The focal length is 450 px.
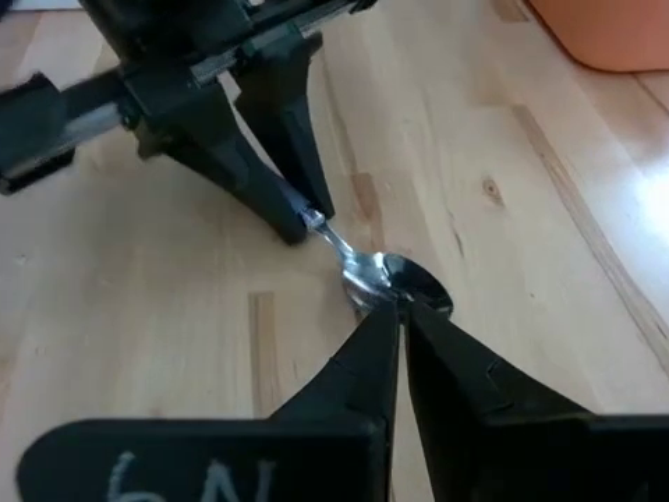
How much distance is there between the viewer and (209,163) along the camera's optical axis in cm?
18.5

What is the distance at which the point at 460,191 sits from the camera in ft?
0.764

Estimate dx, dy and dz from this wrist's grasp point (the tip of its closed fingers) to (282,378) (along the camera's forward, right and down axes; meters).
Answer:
(0.068, -0.038, 0.032)

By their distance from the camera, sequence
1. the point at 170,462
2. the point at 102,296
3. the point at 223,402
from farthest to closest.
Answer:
the point at 102,296
the point at 223,402
the point at 170,462

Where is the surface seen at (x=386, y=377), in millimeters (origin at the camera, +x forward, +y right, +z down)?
(69, 8, 19)

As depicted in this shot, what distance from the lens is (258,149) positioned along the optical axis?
24.7 centimetres

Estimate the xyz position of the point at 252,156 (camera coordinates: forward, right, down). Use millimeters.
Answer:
(190, -33, -39)

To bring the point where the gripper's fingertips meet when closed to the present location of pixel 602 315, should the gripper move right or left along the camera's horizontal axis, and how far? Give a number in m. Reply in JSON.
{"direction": "right", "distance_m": 0.100}

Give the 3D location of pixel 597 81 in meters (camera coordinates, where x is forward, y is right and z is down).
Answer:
(0.291, 0.177, -0.114)

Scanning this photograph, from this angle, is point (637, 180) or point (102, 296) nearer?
point (102, 296)

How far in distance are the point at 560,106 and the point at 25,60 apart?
0.338 metres

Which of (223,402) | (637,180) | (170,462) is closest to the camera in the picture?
(170,462)

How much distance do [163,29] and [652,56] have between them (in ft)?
0.977

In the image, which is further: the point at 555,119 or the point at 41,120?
the point at 555,119

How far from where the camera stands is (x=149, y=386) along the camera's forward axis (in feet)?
0.574

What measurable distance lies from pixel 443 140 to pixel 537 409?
21.7cm

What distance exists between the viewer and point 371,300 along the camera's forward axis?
18.6 centimetres

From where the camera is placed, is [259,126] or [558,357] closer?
[558,357]

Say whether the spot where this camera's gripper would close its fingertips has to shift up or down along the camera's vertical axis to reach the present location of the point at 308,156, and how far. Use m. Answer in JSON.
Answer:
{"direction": "up", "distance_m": 0.059}

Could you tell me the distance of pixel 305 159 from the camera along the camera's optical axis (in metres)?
0.200

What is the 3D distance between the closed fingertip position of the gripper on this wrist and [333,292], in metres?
0.092

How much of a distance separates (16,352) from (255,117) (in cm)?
13.4

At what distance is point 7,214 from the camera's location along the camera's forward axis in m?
0.223

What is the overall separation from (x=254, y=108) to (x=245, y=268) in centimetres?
7.1

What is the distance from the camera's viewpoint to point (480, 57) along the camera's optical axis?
0.997ft

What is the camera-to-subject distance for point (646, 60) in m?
0.283

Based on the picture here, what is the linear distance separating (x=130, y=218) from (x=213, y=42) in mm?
96
